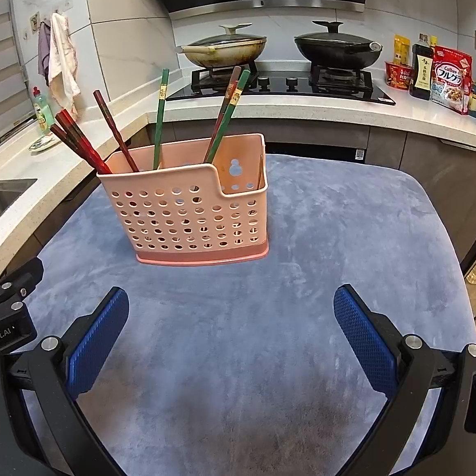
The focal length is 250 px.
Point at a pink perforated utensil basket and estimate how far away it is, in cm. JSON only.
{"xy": [187, 212], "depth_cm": 27.5}
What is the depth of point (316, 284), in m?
0.289
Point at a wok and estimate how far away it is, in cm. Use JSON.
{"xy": [337, 49], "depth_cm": 60.9}
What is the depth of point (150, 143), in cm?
81.3
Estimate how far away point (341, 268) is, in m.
0.301
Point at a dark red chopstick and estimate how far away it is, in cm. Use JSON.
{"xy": [96, 94], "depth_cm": 24.7}
